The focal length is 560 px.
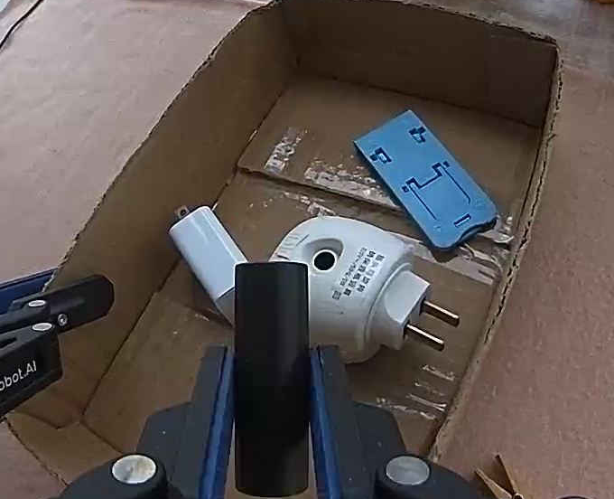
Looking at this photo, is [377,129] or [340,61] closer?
[377,129]

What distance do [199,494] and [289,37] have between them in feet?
0.92

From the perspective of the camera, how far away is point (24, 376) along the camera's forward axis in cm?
15.0

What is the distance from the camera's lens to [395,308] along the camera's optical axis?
200 mm

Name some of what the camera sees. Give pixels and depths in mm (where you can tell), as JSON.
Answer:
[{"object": "box", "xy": [534, 170]}, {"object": "black tube", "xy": [270, 387], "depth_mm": 114}]

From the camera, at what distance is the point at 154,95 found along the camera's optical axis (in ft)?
1.19

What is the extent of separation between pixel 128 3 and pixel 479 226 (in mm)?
365

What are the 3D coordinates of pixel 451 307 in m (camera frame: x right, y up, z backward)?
(0.064, -0.026, -0.242)

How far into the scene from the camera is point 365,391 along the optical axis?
23.2cm

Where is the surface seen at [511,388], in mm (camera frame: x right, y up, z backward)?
(88, -59, -222)

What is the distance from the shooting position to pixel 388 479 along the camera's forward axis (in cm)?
7.8

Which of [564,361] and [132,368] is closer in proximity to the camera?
[564,361]

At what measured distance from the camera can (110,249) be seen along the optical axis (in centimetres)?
24.6

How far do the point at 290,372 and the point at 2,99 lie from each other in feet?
1.38

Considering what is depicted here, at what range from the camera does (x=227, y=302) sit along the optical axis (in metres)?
0.23

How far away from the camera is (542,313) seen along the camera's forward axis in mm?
235

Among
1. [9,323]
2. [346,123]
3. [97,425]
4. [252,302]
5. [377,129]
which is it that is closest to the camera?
[252,302]
